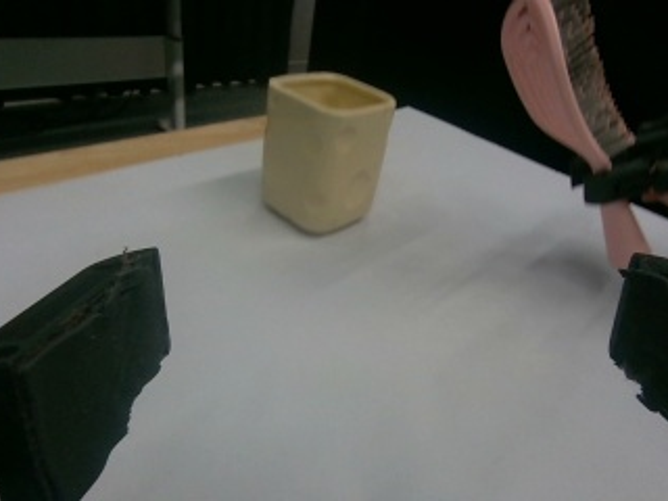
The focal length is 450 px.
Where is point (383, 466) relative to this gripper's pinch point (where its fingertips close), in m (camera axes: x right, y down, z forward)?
(0.012, 0.102, 0.115)

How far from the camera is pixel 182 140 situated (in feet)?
1.776

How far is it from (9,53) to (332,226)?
61.11 inches

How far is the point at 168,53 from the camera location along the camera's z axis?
1.716 m

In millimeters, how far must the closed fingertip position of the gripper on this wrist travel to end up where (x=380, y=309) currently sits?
214

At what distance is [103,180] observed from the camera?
40.5cm

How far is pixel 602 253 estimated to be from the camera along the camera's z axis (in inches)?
17.39

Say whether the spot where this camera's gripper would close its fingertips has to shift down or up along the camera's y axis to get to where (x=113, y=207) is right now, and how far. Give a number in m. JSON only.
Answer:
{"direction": "up", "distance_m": 0.042}

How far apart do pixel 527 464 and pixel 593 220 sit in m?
0.353

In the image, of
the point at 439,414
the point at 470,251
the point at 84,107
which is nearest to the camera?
the point at 439,414

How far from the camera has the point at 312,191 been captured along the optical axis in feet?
1.172

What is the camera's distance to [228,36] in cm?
237.1

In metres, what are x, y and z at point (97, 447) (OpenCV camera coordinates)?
(-0.036, 0.030, 0.070)

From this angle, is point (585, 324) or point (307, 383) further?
point (585, 324)

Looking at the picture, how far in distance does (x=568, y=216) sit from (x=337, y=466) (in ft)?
1.333

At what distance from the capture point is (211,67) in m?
2.403

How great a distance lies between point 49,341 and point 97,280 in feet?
0.056

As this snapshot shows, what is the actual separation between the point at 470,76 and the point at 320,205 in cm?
93.4

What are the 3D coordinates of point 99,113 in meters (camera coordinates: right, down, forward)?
(-1.021, -0.596, 1.995)

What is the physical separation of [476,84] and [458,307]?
3.094 ft

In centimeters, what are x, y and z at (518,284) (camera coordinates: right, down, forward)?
(15.6, 2.9, 37.6)

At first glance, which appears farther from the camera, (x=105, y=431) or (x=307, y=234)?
(x=307, y=234)

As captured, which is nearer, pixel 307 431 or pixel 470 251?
pixel 307 431

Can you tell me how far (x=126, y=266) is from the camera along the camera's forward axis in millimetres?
81

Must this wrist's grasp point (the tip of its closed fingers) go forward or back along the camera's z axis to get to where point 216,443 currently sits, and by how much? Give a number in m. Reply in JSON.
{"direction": "forward", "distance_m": 0.112}

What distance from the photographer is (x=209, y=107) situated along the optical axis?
2.261 meters

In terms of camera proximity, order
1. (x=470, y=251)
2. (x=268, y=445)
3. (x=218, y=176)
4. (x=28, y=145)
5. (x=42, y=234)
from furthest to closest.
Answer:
(x=28, y=145), (x=218, y=176), (x=470, y=251), (x=42, y=234), (x=268, y=445)
